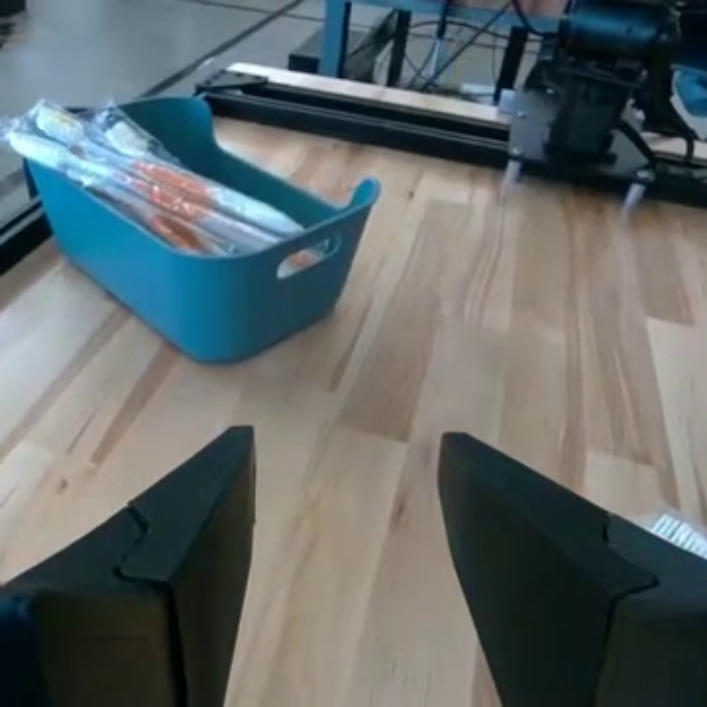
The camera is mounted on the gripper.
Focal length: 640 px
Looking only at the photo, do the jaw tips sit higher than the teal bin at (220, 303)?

no

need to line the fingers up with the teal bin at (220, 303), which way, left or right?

left

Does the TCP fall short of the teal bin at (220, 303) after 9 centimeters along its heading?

yes

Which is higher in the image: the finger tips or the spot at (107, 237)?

the spot at (107, 237)

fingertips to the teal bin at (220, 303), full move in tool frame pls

left 4.7 centimeters; down 2.8 centimeters; forward 21.3 centimeters

